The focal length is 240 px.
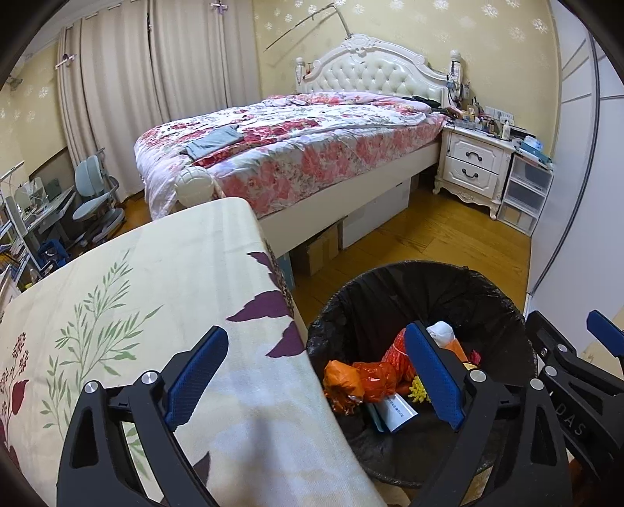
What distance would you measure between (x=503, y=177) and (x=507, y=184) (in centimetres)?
6.9

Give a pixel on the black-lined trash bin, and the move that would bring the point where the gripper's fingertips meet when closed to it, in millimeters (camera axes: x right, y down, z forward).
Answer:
[425,284], offset (155, -3, 175)

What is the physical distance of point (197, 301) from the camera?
0.613ft

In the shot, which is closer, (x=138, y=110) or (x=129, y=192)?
(x=138, y=110)

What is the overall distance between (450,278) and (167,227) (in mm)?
396

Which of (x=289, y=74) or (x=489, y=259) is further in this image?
(x=289, y=74)

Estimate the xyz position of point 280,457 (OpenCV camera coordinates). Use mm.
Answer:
(-19, 109, 100)

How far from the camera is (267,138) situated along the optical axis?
0.656 m

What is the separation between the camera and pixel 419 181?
168.0 centimetres

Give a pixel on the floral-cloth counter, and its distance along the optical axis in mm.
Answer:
[156, 296], 191 mm

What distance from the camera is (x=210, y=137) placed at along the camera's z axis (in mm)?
601

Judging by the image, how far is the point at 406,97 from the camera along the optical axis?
1431mm

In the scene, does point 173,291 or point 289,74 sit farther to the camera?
point 289,74

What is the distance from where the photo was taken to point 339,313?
26.6cm

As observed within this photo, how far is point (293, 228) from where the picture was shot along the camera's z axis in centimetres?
80.7

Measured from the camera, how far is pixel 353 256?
115.6 centimetres

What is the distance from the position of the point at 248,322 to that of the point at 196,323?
4.4 cm

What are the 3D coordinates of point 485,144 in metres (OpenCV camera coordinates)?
(1.105, -0.755, 1.101)

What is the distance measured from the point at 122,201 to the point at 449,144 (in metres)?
3.179
